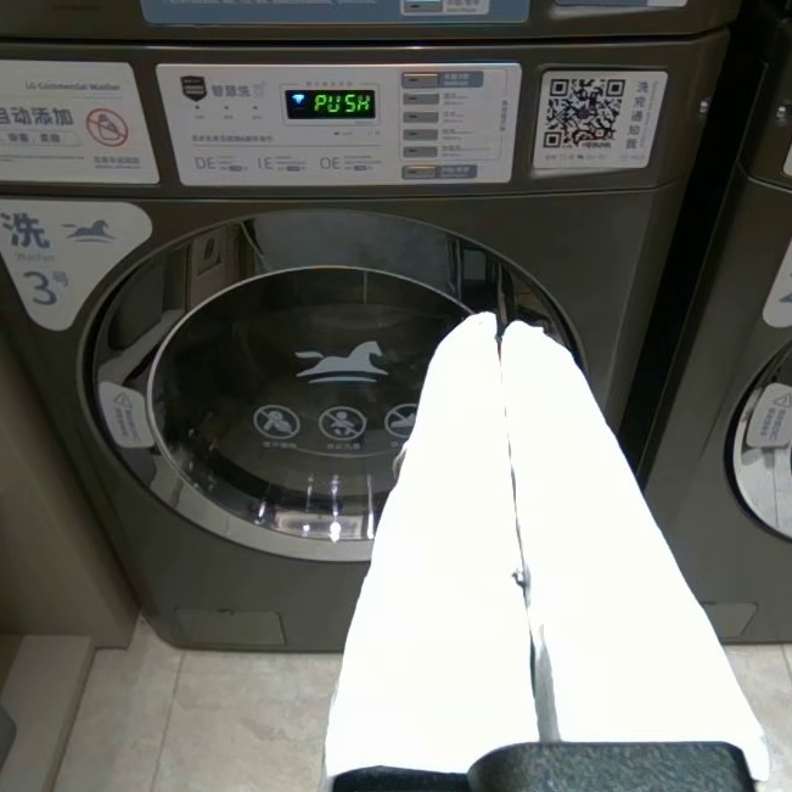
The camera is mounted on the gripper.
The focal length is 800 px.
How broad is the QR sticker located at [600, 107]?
10.0 centimeters.

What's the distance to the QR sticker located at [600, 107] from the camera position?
65.5 centimeters.

